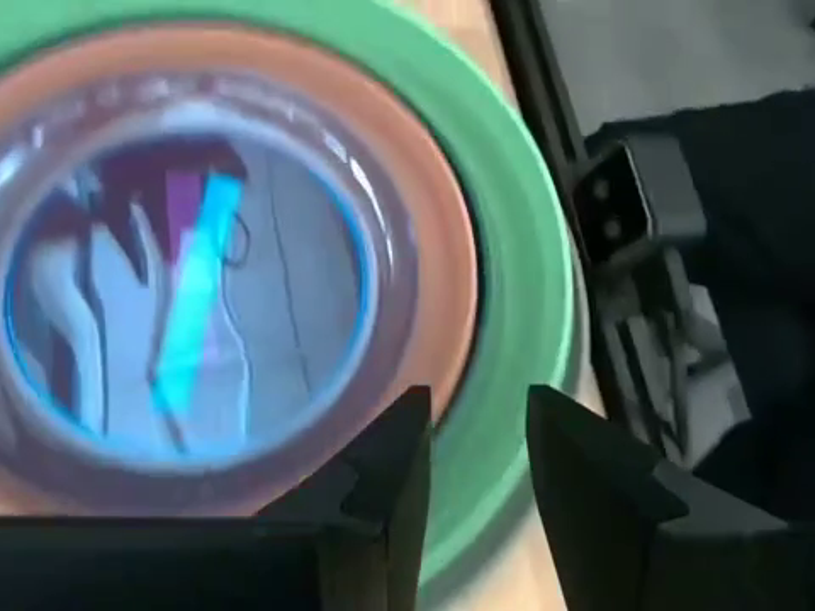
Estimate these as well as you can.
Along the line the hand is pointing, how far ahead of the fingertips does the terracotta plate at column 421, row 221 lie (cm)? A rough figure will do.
roughly 11 cm
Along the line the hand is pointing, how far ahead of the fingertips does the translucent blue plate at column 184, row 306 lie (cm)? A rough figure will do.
roughly 8 cm
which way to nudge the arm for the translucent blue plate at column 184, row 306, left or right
left
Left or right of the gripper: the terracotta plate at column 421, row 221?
left
